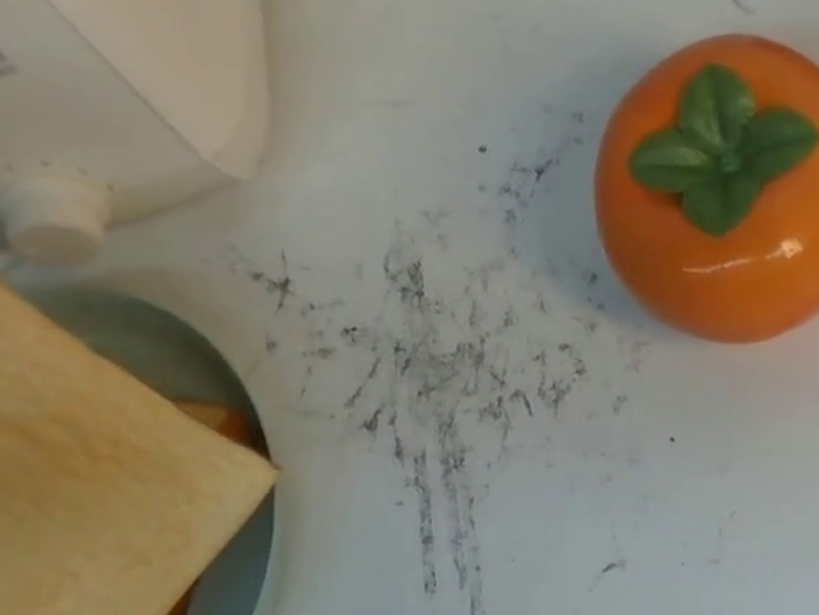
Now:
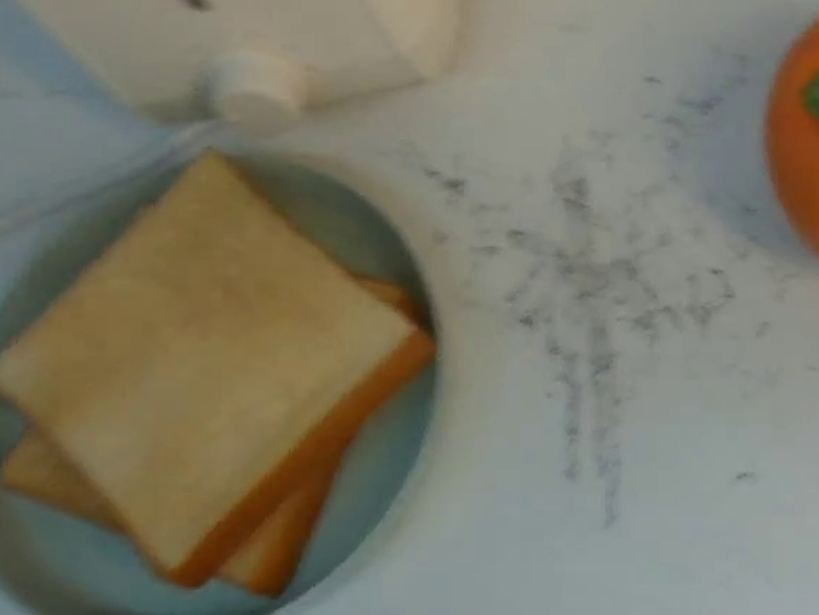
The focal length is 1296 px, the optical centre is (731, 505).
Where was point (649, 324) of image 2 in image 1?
[499, 413]
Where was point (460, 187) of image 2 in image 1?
[287, 287]
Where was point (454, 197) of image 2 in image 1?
[283, 298]
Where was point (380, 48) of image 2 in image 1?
[171, 153]
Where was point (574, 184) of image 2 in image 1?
[409, 269]
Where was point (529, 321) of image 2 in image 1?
[370, 425]
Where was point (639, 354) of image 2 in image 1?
[494, 448]
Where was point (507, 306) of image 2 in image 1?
[346, 411]
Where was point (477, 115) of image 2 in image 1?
[296, 206]
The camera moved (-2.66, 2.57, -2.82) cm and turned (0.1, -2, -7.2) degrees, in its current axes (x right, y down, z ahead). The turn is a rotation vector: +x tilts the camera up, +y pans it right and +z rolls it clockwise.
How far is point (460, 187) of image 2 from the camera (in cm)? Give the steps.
Match in image 1: (287, 287)
Lens distortion: small
Without the rotation = (287, 287) rotated by (-0.1, 2, 7.2) degrees = (367, 241)
Parallax in x = 367 - 460 = -93 px
Pixels from centre = 367 - 731 = -364 px
Depth = (focal length * move right - pixels from centre * move ahead) / parallax = (1296 * (-2.66) - (-364) * (-2.82)) / (-93) = (-3447.36 - 1026.48) / (-93) = -4473.84 / (-93) = 48.1 cm
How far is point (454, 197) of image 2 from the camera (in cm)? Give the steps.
Match in image 1: (283, 298)
Lens distortion: small
Without the rotation = (283, 298) rotated by (-0.1, 2, 7.2) degrees = (362, 251)
Parallax in x = 362 - 454 = -92 px
Pixels from centre = 362 - 731 = -369 px
Depth = (focal length * move right - pixels from centre * move ahead) / parallax = (1296 * (-2.66) - (-369) * (-2.82)) / (-92) = (-3447.36 - 1040.58) / (-92) = -4487.94 / (-92) = 48.8 cm
